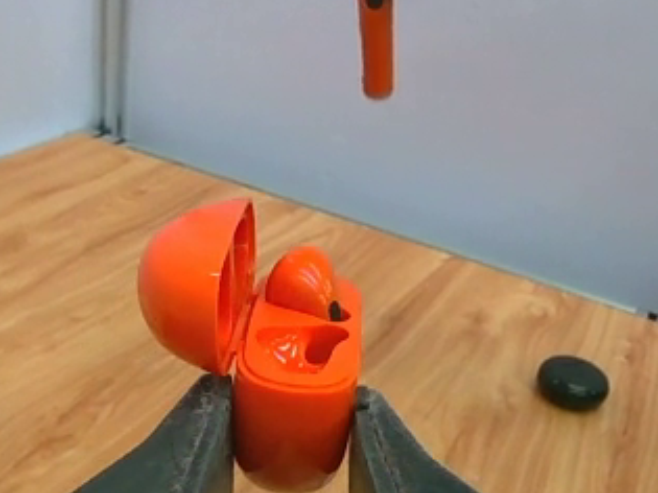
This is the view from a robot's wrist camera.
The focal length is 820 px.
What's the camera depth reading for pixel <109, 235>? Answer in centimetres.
Around 70.5 cm
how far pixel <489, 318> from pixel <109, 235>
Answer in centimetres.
Around 33.0 cm
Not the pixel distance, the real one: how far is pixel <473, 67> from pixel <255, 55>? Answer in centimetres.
Around 24.0 cm
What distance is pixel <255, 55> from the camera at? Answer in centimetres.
Around 89.5 cm
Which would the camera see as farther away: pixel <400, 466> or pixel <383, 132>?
Pixel <383, 132>
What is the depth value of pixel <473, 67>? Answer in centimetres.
Around 79.9 cm
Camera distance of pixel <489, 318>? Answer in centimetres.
Around 66.8 cm
